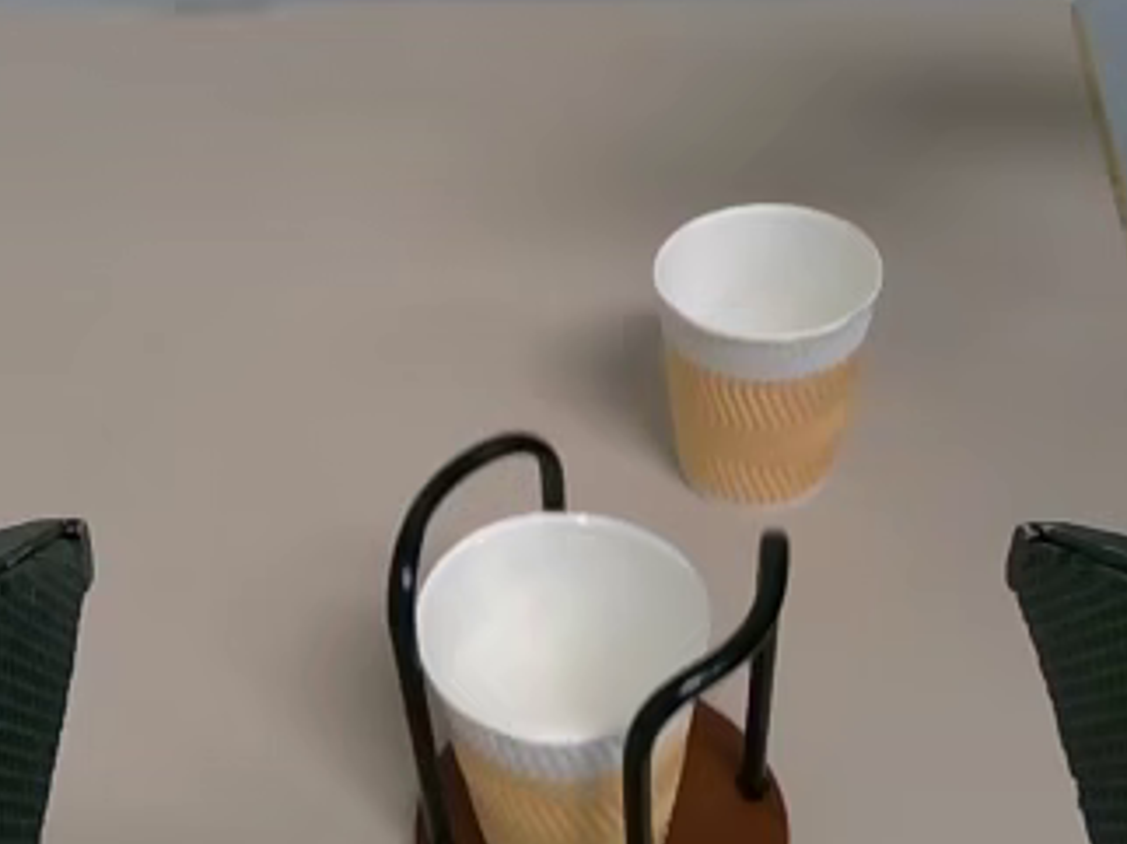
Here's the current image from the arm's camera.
Q: Looking at this photo directly, which side of the picture is the tan paper cup on, left or right?
A: right
Q: Turning the image 90 degrees counterclockwise, in which half would the tan paper cup land, bottom or top?
A: top
